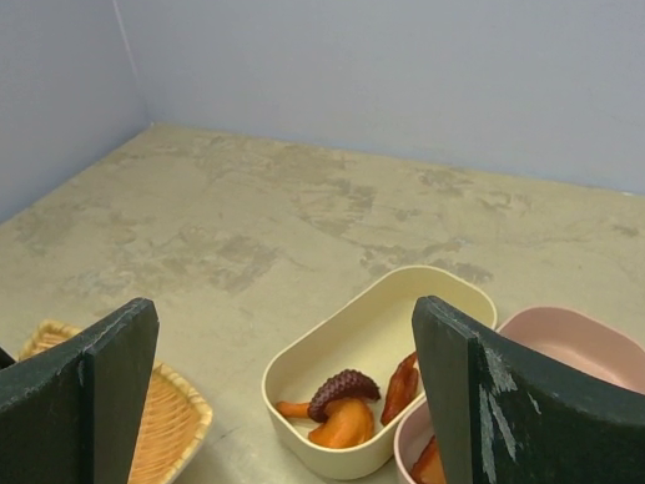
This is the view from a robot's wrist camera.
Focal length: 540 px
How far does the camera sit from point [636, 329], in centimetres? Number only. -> 44.7
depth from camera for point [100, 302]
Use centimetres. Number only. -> 54.4
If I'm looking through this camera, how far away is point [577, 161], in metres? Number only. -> 0.603
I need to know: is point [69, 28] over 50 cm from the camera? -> Yes
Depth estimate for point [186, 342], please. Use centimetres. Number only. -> 48.8
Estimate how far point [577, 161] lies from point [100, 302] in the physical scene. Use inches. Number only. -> 20.9
